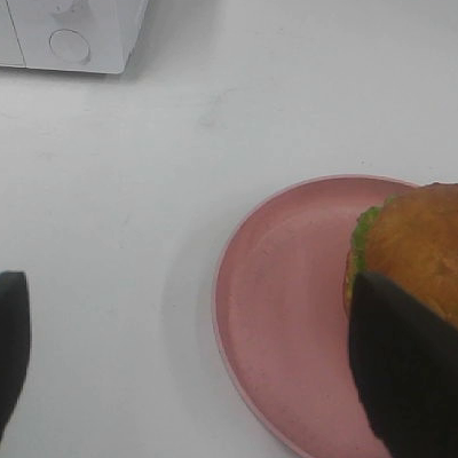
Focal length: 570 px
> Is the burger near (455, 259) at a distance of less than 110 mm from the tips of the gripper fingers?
No
